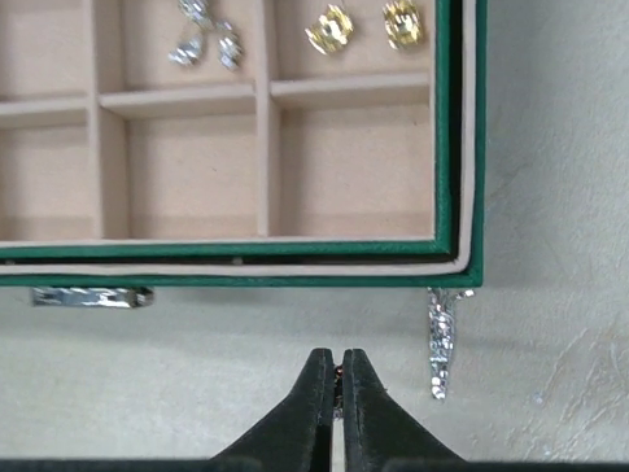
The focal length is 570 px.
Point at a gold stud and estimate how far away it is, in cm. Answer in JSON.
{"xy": [332, 29], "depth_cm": 15.6}
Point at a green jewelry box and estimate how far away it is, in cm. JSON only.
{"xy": [16, 154], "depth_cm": 17.6}
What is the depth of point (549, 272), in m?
0.194
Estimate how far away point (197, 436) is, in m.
0.223
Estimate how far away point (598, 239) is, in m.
0.190
